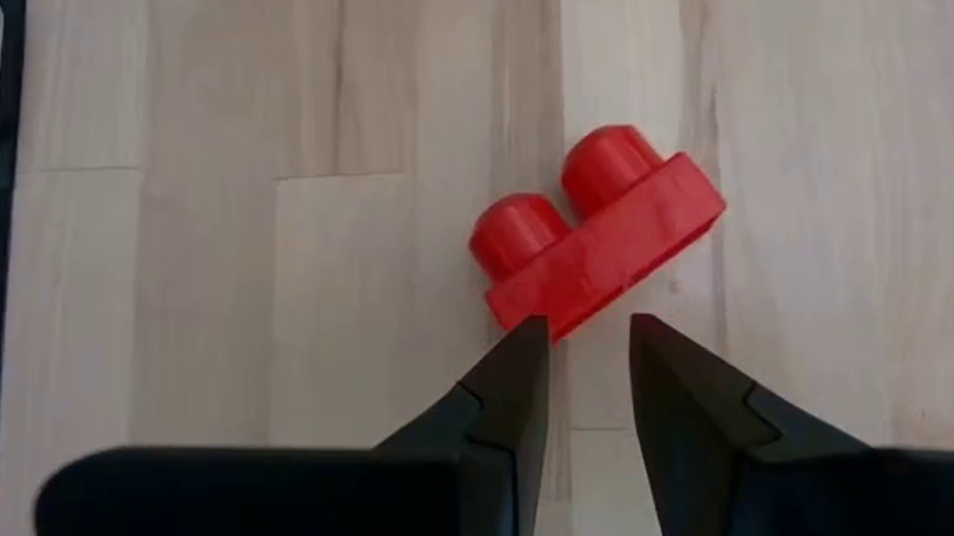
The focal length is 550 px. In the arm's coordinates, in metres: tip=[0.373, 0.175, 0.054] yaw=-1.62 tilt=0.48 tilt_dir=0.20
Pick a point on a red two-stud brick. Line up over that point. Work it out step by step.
Red two-stud brick: pixel (598, 226)
Spot straight below the gripper: (595, 326)
Error right in the image ≈ 0.001 m
Error up in the image ≈ 0.025 m
Image right, in the arm's axes = (cos(yaw), sin(yaw)) = (cos(-1.62), sin(-1.62)) = (-0.049, -0.999)
Image up, in the arm's axes = (-sin(yaw), cos(yaw)) = (0.999, -0.049)
Move = error right × image right + error up × image up = 0.001 × (-0.049, -0.999) + 0.025 × (0.999, -0.049) = (0.025, -0.002) m
Target = tip + move = (0.373, 0.175) + (0.025, -0.002) = (0.398, 0.173) m
Length of the move = √(0.025² + (-0.002)²) = 0.025 m
Lined up to begin with (within 0.02 m)? 0.025 ≥ 0.02, so no
